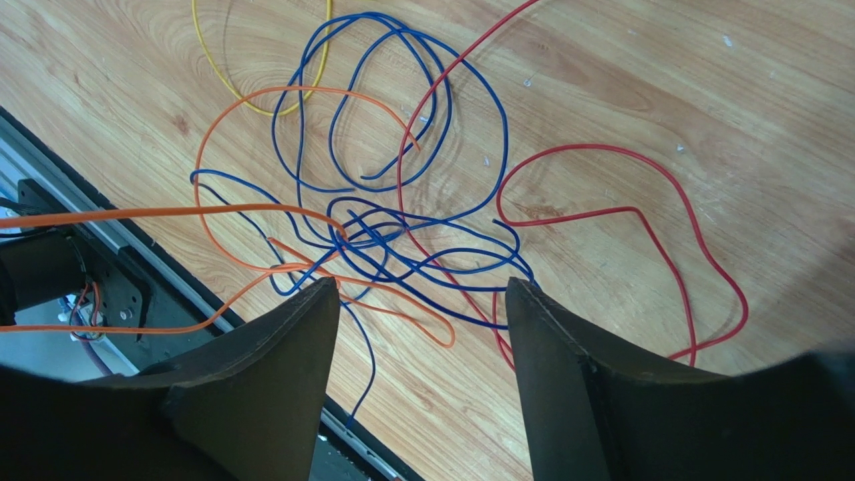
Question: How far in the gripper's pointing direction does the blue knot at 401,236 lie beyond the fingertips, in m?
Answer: ~0.076 m

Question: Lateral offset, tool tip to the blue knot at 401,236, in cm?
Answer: 1.1 cm to the left

